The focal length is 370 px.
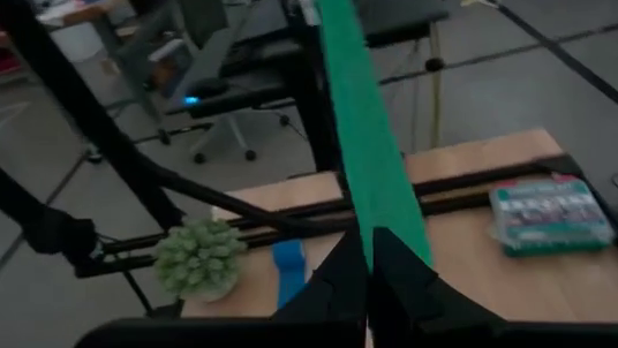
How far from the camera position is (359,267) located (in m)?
0.08

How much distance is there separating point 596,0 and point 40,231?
363.9 centimetres

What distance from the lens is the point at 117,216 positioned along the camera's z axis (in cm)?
227.5

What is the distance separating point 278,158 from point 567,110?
63.50 inches

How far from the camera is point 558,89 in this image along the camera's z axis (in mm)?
2078

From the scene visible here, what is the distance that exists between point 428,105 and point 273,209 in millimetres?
1743

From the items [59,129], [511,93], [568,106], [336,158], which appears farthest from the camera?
[59,129]

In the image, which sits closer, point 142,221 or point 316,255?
point 316,255

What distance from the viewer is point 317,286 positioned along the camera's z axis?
69 millimetres

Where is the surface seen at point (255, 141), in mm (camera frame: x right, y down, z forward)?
(-338, -208, 2388)

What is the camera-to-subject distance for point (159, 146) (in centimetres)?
270.2

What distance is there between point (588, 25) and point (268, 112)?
90.91 inches

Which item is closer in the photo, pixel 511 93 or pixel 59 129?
pixel 511 93

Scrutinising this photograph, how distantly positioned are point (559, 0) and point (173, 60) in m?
3.01

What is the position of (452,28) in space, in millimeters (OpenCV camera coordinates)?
(1189, -1207, 3026)

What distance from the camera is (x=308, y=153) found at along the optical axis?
213.9 centimetres

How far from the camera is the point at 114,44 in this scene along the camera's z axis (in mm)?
2468

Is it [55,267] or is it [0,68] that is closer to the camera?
[55,267]

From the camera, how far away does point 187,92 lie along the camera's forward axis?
3.448 feet

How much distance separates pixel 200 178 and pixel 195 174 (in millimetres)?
54

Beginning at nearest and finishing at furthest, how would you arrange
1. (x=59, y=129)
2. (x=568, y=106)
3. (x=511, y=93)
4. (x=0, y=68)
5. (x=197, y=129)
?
(x=568, y=106), (x=511, y=93), (x=197, y=129), (x=59, y=129), (x=0, y=68)

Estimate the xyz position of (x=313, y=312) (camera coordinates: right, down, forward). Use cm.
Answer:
(0.1, 2.2, 5.9)

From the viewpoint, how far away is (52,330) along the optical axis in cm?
177.9
